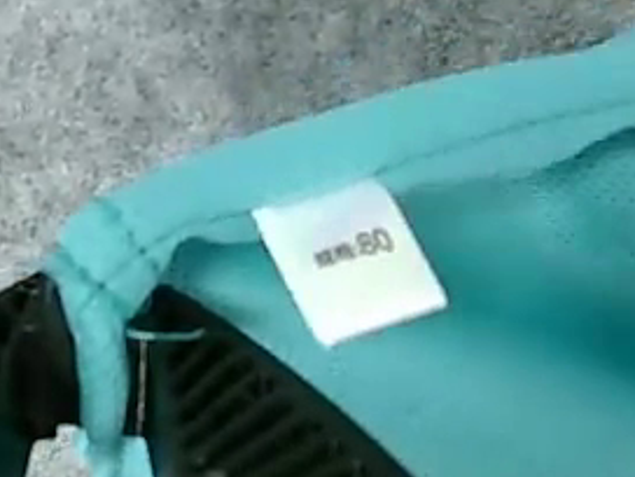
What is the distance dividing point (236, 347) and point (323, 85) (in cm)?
6.2

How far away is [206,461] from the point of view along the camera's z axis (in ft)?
0.326

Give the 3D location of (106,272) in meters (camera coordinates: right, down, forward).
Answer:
(-0.024, 0.004, 0.119)

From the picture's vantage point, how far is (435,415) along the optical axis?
15.2 centimetres

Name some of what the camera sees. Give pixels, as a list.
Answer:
- white woven label (351,260)

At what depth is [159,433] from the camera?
0.349 feet

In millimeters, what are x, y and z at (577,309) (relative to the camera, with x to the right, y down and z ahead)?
(35, 9, 158)

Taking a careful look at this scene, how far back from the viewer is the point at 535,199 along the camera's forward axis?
0.498 ft

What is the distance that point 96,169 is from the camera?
0.165 metres

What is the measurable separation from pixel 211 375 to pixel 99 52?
6.6 cm

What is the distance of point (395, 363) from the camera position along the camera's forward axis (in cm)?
15.1

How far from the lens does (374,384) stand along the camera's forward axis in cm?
15.0

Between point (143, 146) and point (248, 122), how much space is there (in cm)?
1.7

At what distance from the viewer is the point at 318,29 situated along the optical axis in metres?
0.162
